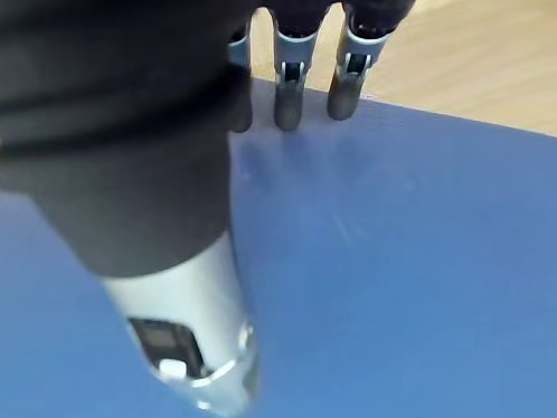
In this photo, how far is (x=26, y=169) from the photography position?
0.137ft

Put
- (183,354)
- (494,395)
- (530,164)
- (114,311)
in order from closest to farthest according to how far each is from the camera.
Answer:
(183,354) < (494,395) < (114,311) < (530,164)

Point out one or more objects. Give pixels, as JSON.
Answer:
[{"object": "blue folder", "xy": [405, 275]}, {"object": "wooden shelf", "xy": [484, 41]}]

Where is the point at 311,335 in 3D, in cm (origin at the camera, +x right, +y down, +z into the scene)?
(1.0, 3.9, 10.5)

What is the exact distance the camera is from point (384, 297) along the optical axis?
11.2 centimetres

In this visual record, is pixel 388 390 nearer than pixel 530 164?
Yes

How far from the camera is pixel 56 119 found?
1.59 inches

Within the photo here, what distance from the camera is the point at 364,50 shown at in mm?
131

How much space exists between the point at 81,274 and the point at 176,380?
0.320 feet

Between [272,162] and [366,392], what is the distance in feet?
0.349

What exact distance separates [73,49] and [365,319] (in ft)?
0.331

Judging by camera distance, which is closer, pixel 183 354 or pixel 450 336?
pixel 183 354

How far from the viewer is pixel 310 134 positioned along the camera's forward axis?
6.99 inches

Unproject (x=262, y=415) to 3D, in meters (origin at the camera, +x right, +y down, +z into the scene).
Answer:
(-0.005, 0.056, 0.093)

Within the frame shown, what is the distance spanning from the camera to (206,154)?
4.9cm

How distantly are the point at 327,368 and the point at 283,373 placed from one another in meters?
0.012

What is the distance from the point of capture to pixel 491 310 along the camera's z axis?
10.7 centimetres

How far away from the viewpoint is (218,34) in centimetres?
4.7
